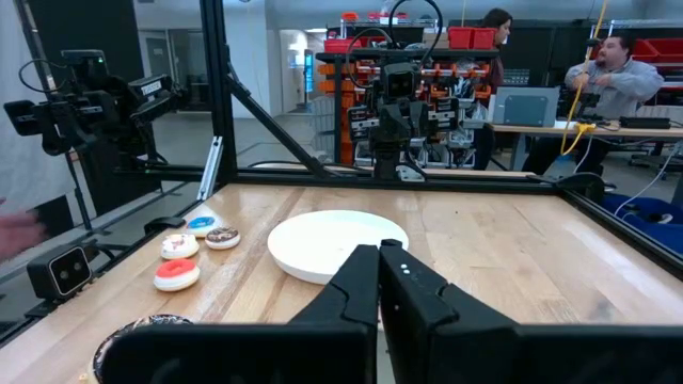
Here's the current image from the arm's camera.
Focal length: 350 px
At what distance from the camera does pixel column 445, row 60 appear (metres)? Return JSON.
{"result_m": 2.10}
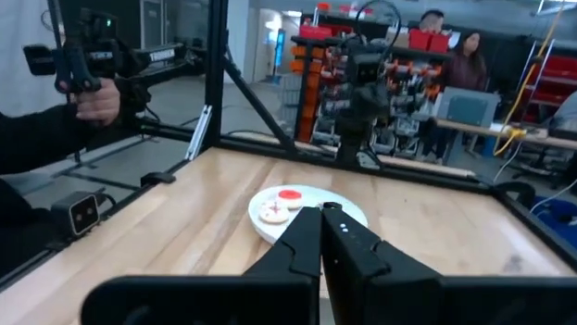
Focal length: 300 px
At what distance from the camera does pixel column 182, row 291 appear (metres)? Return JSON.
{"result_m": 0.03}
